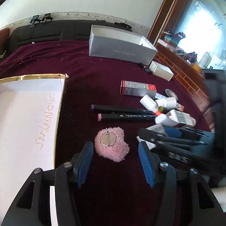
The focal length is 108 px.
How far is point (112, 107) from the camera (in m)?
0.211
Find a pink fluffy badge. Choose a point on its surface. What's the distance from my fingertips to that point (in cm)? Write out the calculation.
Where the fingertips would meet: pixel (114, 145), depth ~ 13.1 cm
Pink fluffy badge: pixel (112, 147), depth ~ 15.1 cm
Forward = object depth - fingertip depth = 15.1 - 13.1 = 2.0 cm
Right of the fingertips ~ -0.2 cm
Down from the fingertips ~ 0.9 cm
Total distance = sqrt(forward**2 + right**2 + down**2) = sqrt(2.0**2 + (-0.2)**2 + 0.9**2) = 2.2 cm
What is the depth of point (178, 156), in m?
0.092
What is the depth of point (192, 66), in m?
0.736
